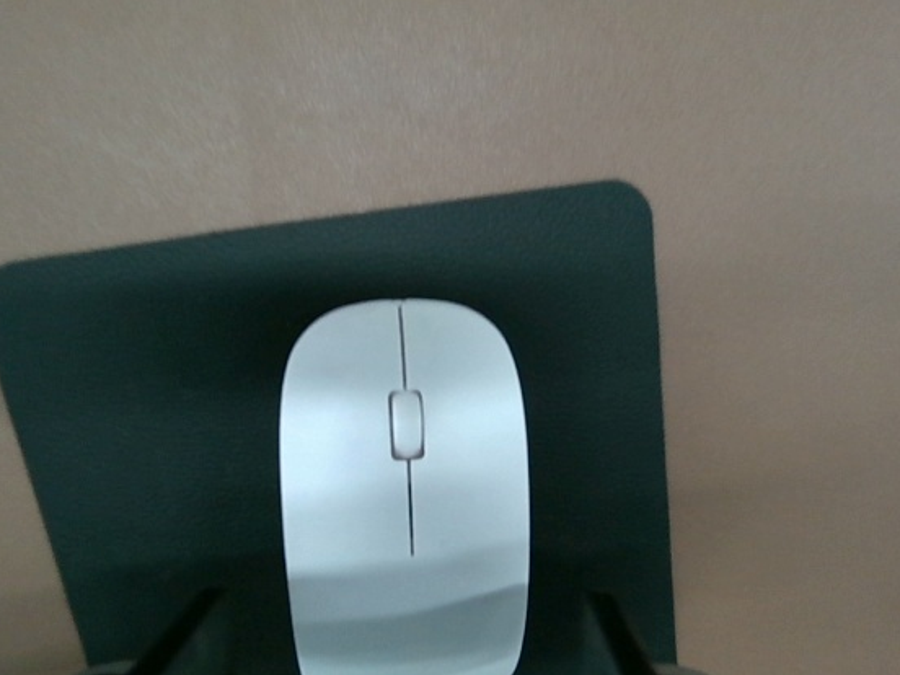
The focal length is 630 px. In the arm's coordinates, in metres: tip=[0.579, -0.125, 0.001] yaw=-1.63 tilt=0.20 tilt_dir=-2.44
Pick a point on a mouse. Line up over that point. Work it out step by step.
Mouse: pixel (405, 473)
Spot straight below the gripper: (408, 609)
Offset right in the picture ≈ 0.001 m
Offset up in the picture ≈ 0.039 m
Picture right, in the arm's axes = (cos(yaw), sin(yaw)) = (cos(-1.63), sin(-1.63)) = (-0.059, -0.998)
Picture up, in the arm's axes = (-sin(yaw), cos(yaw)) = (0.998, -0.059)
Move = offset right × picture right + offset up × picture up = 0.001 × (-0.059, -0.998) + 0.039 × (0.998, -0.059) = (0.039, -0.003) m
Target = tip + move = (0.579, -0.125) + (0.039, -0.003) = (0.618, -0.128) m
Length of the move = √(0.039² + (-0.003)²) = 0.039 m
Lined up before the move (within 0.02 m)? 0.039 ≥ 0.02, so no
